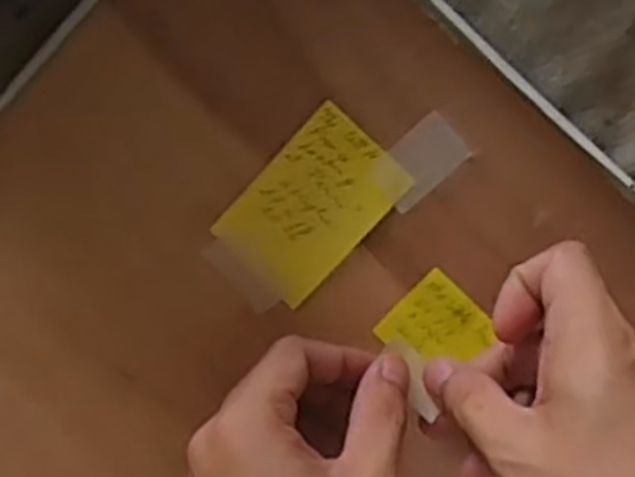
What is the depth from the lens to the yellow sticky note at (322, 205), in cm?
38.3
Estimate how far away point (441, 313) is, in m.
0.374
